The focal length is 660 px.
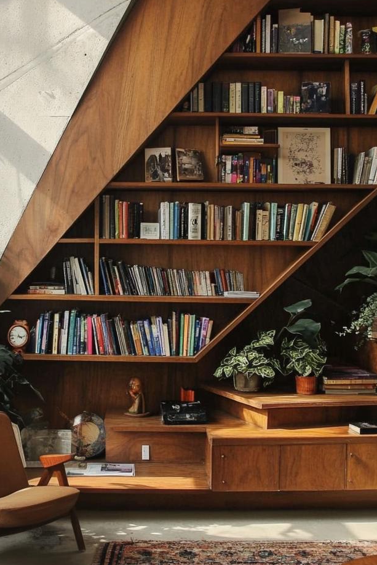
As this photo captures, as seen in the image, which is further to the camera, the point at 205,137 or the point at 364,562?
the point at 205,137

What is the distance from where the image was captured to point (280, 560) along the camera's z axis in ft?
11.3

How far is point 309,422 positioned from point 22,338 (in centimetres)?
192

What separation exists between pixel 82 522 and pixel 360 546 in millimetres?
1584

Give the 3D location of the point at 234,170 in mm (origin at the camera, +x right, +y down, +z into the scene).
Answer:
(305, -753, 4455)

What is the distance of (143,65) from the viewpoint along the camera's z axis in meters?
4.26

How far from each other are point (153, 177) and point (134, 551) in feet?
7.65

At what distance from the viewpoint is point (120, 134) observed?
14.0ft

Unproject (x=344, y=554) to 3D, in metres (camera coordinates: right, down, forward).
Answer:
(0.80, 1.41, 3.49)

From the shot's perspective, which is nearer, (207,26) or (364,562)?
(364,562)

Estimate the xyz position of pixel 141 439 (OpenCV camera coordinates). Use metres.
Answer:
(-0.31, 1.01, 4.29)

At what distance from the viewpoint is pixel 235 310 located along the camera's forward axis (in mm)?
4747

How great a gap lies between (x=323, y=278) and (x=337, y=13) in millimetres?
1852

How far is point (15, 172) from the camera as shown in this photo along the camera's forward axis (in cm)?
435

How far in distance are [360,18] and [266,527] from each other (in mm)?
3438

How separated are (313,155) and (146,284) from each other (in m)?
1.45

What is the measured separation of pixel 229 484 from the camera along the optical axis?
13.1 ft

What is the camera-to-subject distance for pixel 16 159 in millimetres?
4355

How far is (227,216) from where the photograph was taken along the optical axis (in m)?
4.44

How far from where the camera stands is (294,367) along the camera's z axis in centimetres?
428

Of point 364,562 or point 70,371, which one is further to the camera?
point 70,371
